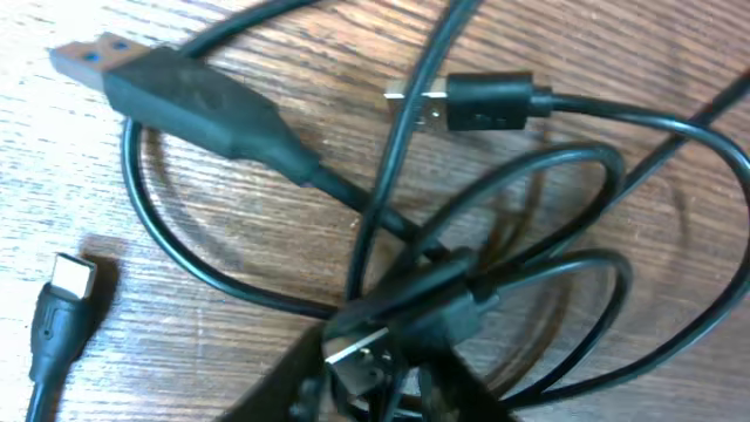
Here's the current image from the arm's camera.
1. Need the black USB plug at pixel (165,89)'s length. (Unit: m)
0.053
2. Please work out how wide the black USB plug at pixel (165,89) is. (Unit: m)
0.015
